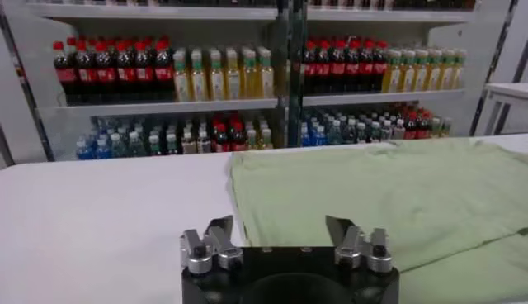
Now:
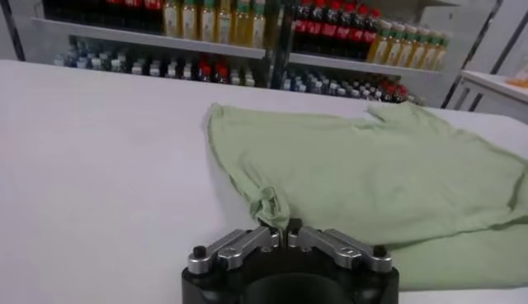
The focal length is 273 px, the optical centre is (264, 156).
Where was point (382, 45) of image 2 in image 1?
[395, 74]
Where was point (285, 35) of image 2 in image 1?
[295, 81]
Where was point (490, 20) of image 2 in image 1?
[506, 30]
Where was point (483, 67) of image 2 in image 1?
[505, 77]
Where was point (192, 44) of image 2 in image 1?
[205, 105]
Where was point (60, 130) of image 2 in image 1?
[69, 246]
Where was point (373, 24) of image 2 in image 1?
[381, 55]
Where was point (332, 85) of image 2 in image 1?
[351, 121]
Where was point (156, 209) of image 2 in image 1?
out of view
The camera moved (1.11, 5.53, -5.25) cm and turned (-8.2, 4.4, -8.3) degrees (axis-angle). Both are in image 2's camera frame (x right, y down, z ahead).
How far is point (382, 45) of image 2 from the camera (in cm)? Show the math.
Same point in image 1: (395, 74)
Lens distortion: small
With the camera's turn undone = (395, 74) rotated by (8.2, -4.4, 8.3) degrees = (389, 52)
Parallax in x = 389 - 382 = 7 px, too small to triangulate
Estimated depth ≈ 132.0 cm
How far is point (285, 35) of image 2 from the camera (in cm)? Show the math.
Same point in image 1: (295, 81)
Lens distortion: small
With the camera's turn undone = (295, 81) rotated by (8.2, -4.4, 8.3) degrees = (289, 42)
Parallax in y = 42 - 35 = 7 px, too small to triangulate
Estimated depth ≈ 111.6 cm
